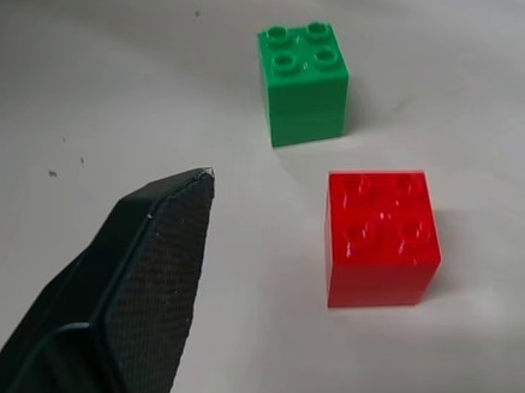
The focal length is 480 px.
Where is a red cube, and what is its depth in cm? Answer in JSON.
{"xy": [382, 248], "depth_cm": 13.2}
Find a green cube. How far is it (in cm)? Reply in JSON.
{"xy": [305, 76], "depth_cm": 17.1}
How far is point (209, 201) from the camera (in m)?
0.10
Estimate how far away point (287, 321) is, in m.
0.15
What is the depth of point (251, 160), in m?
0.19
